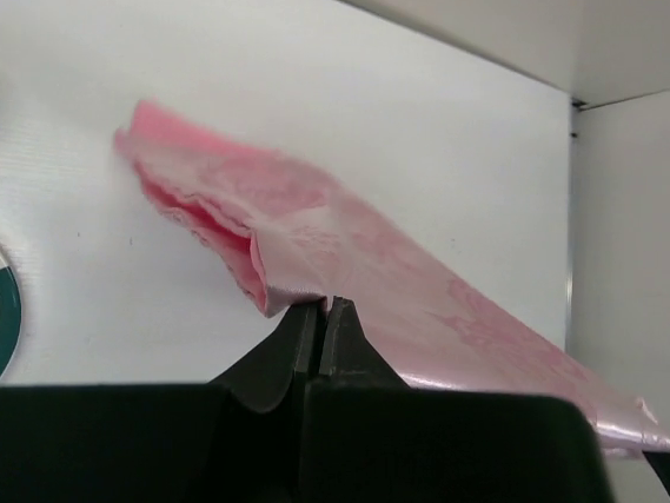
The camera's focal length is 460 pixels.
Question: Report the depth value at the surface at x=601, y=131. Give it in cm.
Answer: Roughly 86.8 cm

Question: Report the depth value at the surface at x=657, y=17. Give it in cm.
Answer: Roughly 56.5 cm

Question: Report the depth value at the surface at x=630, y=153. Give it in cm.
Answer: Roughly 82.0 cm

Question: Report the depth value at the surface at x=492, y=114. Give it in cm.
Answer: Roughly 71.7 cm

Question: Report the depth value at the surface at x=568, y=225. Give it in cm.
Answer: Roughly 82.8 cm

